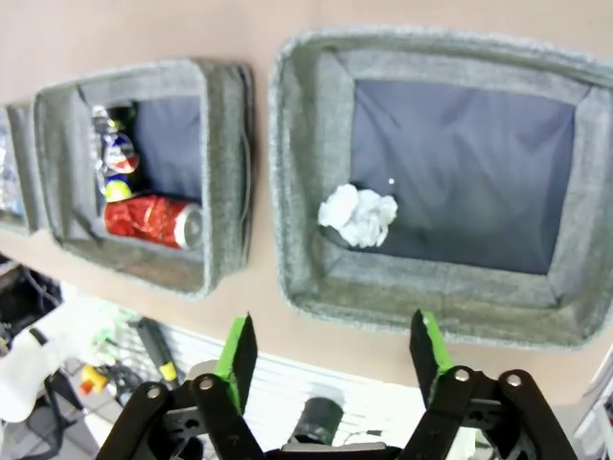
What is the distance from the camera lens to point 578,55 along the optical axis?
0.509ft

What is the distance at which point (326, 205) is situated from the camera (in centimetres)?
32.0

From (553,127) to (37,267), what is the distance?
0.847m

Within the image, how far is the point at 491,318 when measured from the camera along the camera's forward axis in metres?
0.273

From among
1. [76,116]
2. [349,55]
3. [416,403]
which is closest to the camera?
[349,55]

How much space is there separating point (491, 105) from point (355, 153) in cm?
12.9

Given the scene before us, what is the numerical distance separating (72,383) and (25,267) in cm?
91.2

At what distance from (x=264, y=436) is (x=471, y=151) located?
749 millimetres

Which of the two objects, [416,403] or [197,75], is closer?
[197,75]

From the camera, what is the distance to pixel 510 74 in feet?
0.766

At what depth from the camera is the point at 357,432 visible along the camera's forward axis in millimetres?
608

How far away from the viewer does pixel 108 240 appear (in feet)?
1.447

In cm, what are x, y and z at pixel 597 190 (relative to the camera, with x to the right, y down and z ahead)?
(26.0, -4.3, 23.2)

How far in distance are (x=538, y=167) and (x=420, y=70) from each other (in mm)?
133

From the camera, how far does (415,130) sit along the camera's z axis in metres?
0.282

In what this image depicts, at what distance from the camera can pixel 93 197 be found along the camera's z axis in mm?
430

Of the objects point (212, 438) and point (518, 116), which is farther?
point (518, 116)

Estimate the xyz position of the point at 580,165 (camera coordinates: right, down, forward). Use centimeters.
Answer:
(24.3, -6.4, 23.7)

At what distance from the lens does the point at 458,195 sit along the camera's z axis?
0.953 ft

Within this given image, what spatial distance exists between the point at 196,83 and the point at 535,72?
0.319m

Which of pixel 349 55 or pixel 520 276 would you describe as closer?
pixel 349 55

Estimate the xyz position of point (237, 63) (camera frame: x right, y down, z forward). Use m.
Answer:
(-0.065, -0.169, 0.308)

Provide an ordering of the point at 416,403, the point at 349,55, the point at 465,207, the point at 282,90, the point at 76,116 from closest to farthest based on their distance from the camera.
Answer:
the point at 282,90, the point at 349,55, the point at 465,207, the point at 76,116, the point at 416,403
